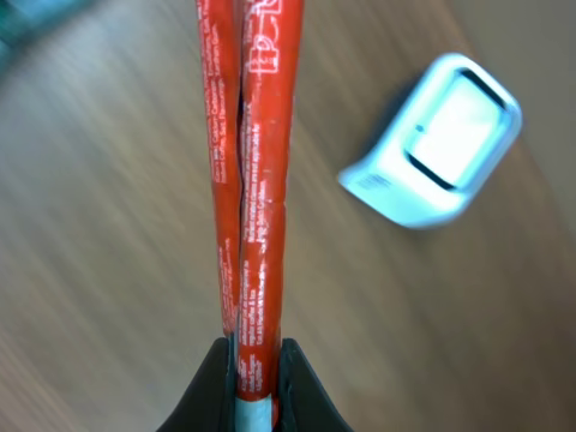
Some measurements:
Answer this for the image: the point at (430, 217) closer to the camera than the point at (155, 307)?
no
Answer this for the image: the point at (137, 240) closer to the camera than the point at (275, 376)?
no
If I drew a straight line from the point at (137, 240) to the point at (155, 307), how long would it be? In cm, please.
5.3 centimeters
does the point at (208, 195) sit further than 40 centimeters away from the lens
no
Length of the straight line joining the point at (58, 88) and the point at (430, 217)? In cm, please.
31.6 centimeters
